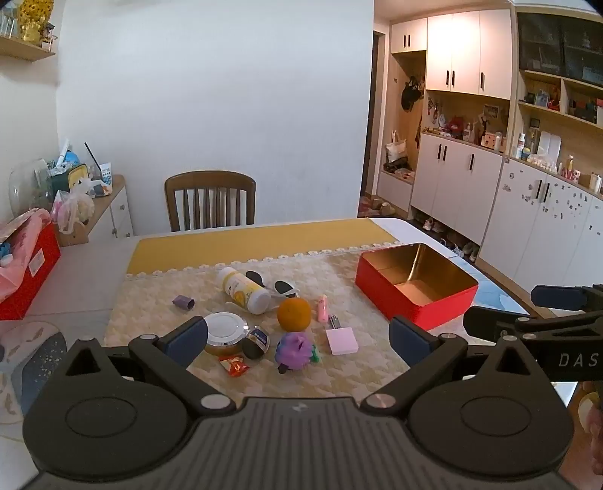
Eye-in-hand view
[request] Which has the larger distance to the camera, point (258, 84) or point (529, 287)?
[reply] point (529, 287)
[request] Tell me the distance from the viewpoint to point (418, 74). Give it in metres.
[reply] 2.55 m
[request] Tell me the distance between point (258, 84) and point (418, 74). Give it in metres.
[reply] 2.43 m
